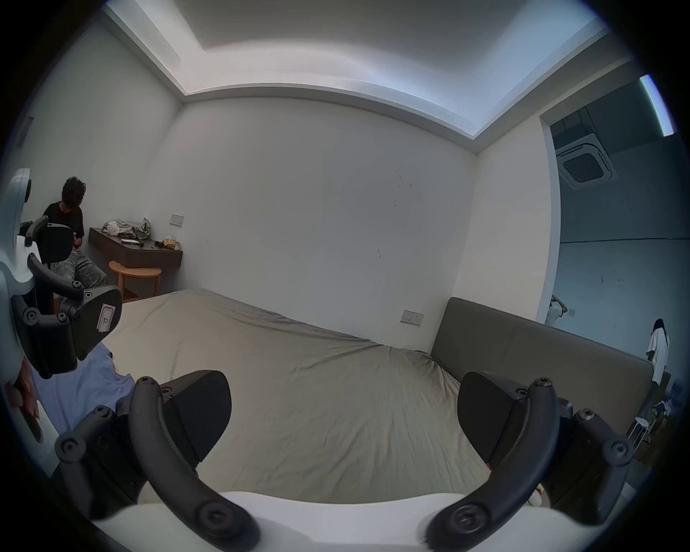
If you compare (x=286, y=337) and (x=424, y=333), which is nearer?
(x=286, y=337)

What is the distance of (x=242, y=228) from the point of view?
1.423 metres

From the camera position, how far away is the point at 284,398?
62.3cm

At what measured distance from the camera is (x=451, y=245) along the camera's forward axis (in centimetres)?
148.1

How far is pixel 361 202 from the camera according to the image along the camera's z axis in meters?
1.442

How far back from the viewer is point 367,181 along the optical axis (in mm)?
1433

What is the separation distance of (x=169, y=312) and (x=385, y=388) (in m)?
1.215

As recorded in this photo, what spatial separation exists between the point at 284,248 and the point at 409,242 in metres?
0.933

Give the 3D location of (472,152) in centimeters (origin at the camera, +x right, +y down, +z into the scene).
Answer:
(118.6, -115.4, 143.7)

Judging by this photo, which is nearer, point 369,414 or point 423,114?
point 369,414

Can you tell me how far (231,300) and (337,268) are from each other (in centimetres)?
85.9

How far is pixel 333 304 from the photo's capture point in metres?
1.479

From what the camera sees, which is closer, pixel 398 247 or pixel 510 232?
pixel 510 232

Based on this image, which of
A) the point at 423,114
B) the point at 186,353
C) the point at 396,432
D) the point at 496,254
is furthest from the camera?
the point at 423,114

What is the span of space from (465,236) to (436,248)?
1.001ft

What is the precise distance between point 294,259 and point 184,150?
65.62 inches

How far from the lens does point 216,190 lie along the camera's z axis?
139.3 centimetres

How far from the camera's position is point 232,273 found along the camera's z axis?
1442mm

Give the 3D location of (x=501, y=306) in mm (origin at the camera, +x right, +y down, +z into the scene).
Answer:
(906, 176, 945)

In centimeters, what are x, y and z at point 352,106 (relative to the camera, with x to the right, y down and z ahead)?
(6.6, -147.7, 137.8)

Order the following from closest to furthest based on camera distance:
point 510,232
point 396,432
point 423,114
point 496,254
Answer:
point 396,432
point 510,232
point 496,254
point 423,114

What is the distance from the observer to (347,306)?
1.483 metres
